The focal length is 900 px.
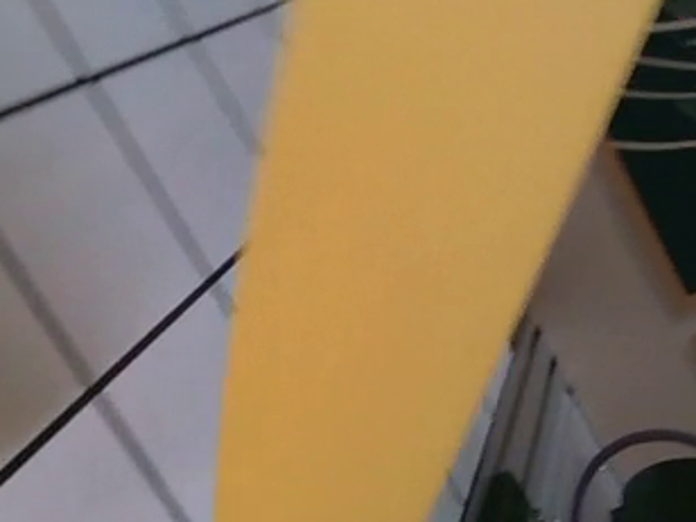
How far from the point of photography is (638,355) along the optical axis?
2.491 feet

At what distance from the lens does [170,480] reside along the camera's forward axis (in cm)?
31.8

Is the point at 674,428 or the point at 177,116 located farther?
the point at 674,428

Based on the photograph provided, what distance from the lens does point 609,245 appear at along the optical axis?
73.5 cm

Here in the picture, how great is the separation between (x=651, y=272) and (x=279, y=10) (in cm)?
35.9

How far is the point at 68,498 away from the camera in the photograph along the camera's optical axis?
273 mm

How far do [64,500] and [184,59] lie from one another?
250 millimetres

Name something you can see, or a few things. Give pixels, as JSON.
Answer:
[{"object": "paper", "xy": [457, 184]}]

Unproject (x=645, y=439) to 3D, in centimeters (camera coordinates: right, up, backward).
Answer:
(24.4, -15.0, -78.0)

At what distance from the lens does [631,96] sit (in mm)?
693

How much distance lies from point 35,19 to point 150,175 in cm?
7.9

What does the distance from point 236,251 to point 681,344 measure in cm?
45.7

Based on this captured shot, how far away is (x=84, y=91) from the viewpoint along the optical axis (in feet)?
1.21

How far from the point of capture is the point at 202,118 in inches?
17.35

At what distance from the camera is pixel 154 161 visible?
0.39 metres

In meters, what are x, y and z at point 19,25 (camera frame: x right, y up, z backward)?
(-0.130, 0.094, -0.349)
